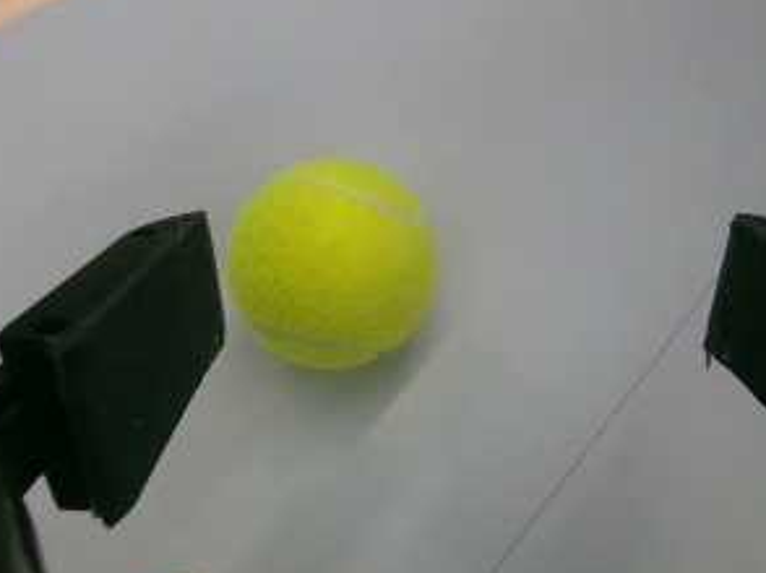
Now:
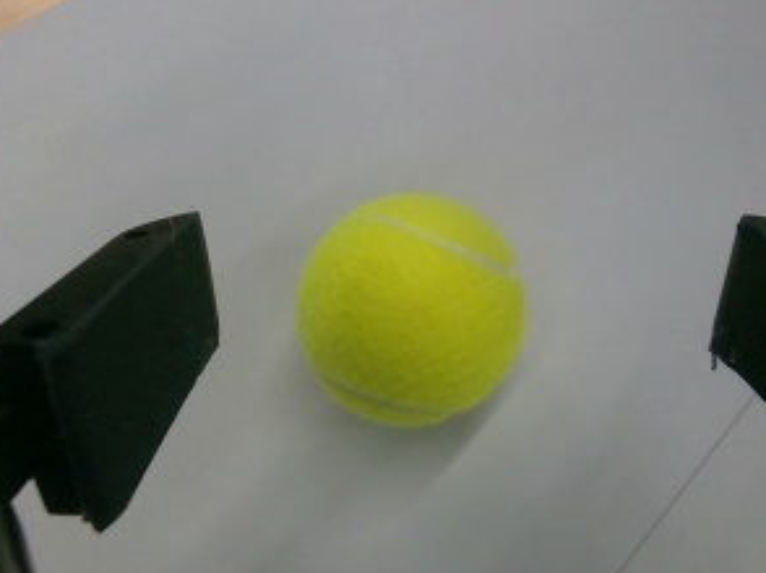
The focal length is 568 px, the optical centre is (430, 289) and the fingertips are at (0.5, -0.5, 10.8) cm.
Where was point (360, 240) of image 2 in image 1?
[278, 191]
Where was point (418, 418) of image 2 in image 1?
[339, 356]
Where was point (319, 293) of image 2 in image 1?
[241, 240]
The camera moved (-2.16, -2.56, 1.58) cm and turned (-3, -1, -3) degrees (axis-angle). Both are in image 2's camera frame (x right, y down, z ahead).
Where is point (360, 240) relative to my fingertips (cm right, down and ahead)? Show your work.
Match in image 1: (278, 191)
Lens distortion: small
Corrected for the turn = (278, 191) rotated by (3, 1, 3) degrees = (293, 153)
Parallax in y = 153 - 240 = -87 px
Pixels from centre = 153 - 289 = -136 px
Depth = (focal length * move down - pixels from centre * move ahead) / parallax = (568 * (-2.56) - (-136) * 1.58) / (-87) = (-1454.08 - (-214.88)) / (-87) = -1239.2 / (-87) = 14.2 cm
Right of the camera = (x - centre x) * depth / focal length = (360 - 430) * 14.2 / 568 = -1.8 cm
Down from the camera = (y - centre y) * depth / focal length = (240 - 289) * 14.2 / 568 = -1.2 cm
From the fingertips = (right, down, depth) - fingertips = (-1.8, -1.2, 14.2) - (0.5, -0.5, 10.8) = (-2.3, -0.7, 3.4) cm
Between the fingers? no
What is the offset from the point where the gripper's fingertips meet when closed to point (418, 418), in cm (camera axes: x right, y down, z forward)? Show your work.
Match in image 1: (339, 356)
Lens distortion: small
Corrected for the turn = (339, 356) rotated by (3, 1, 3) degrees = (347, 321)
Parallax in y = 321 - 418 = -97 px
Pixels from centre = 321 - 289 = 32 px
Depth = (focal length * move down - pixels from centre * move ahead) / parallax = (568 * (-2.56) - 32 * 1.58) / (-97) = (-1454.08 - 50.56) / (-97) = -1504.64 / (-97) = 15.5 cm
Right of the camera = (x - centre x) * depth / focal length = (418 - 430) * 15.5 / 568 = -0.3 cm
Down from the camera = (y - centre y) * depth / focal length = (418 - 289) * 15.5 / 568 = 3.5 cm
From the fingertips = (right, down, depth) - fingertips = (-0.3, 3.5, 15.5) - (0.5, -0.5, 10.8) = (-0.8, 4.0, 4.7) cm
Between the fingers? no
